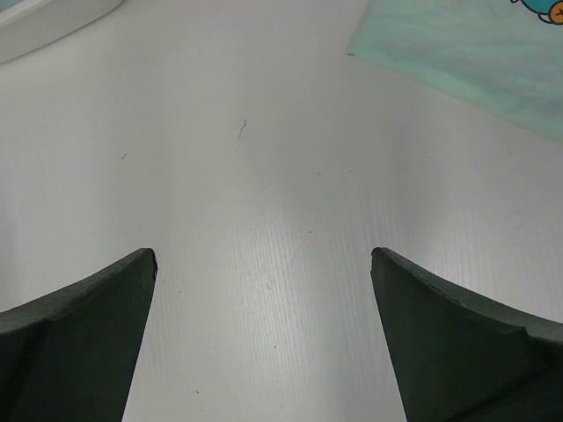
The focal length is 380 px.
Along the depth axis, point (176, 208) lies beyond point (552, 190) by 0.097 meters.
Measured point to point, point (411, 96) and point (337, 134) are 0.064 meters apart.
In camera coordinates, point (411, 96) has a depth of 0.303 meters.
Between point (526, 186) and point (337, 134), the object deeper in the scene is point (337, 134).
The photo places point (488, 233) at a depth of 0.287 meters.
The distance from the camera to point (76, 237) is 0.412 meters.
